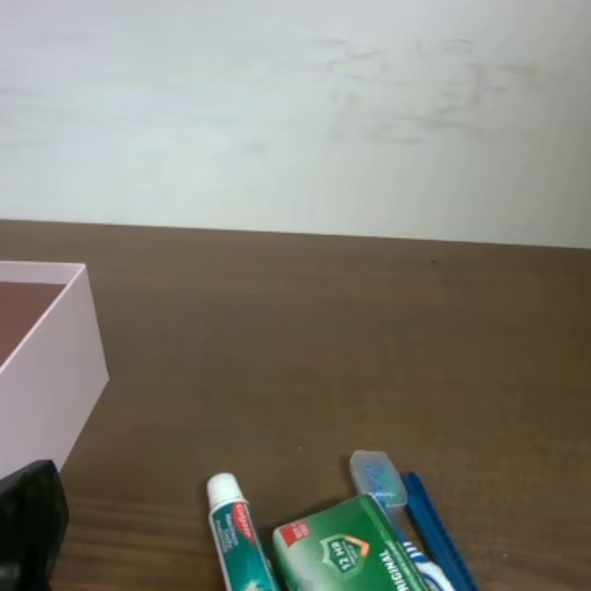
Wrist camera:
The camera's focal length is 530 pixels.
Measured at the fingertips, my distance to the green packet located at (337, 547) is 167mm.
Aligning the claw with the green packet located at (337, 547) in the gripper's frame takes 7mm right and 134mm down.
